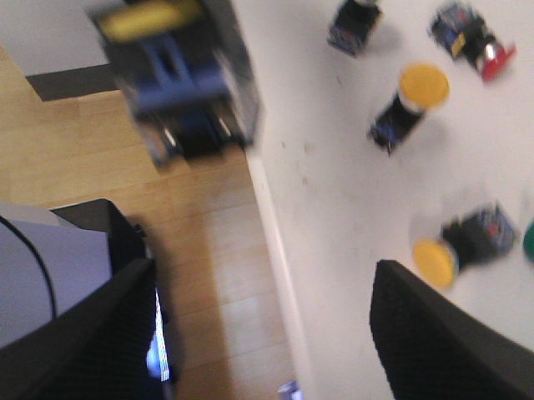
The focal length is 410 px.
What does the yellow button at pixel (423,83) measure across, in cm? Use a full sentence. The physical width of the yellow button at pixel (423,83) comes out to 3.9 centimeters.
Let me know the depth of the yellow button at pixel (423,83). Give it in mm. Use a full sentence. The camera is separated from the yellow button at pixel (423,83) by 326 millimeters.
